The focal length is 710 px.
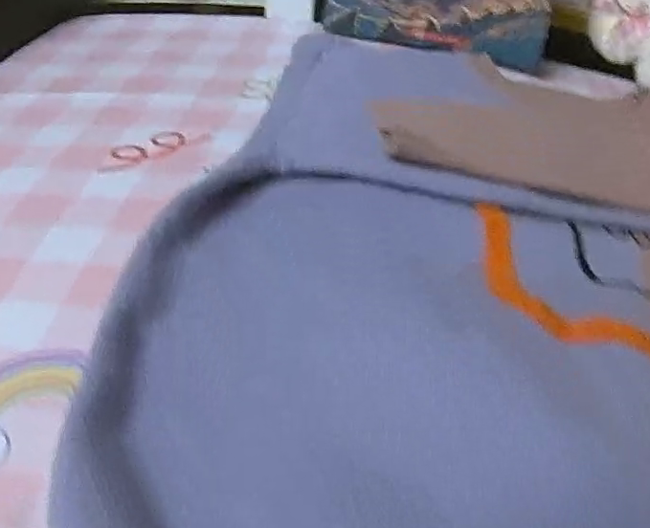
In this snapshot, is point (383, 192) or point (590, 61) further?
point (590, 61)

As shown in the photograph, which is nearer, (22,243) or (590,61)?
(22,243)

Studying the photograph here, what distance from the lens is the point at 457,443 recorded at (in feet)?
0.666

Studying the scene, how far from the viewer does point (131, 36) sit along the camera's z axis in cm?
51.8

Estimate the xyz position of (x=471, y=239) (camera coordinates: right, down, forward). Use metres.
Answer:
(0.060, -0.011, 0.291)

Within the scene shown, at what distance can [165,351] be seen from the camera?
227 mm

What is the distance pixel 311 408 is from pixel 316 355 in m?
0.023

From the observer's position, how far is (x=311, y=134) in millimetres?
341

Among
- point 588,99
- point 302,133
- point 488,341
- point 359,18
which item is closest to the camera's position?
point 488,341

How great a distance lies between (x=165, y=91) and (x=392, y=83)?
136 mm

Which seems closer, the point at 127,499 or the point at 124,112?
the point at 127,499

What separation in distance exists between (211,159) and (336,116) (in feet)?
0.215

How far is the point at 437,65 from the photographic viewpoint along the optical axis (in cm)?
43.9

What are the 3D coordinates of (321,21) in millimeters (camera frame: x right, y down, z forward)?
(-2, -196, 552)

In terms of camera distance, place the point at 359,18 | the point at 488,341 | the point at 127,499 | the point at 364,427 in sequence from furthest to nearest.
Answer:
the point at 359,18
the point at 488,341
the point at 364,427
the point at 127,499

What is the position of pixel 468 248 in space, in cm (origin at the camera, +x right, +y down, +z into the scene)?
(5.8, -0.7, 28.6)

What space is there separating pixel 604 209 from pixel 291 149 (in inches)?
5.77

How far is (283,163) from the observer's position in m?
0.325

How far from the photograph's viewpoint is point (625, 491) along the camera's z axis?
191mm

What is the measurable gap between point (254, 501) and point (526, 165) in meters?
0.216

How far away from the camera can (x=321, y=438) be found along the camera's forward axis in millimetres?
202

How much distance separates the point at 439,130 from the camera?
13.58 inches

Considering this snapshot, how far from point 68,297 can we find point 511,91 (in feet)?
1.000
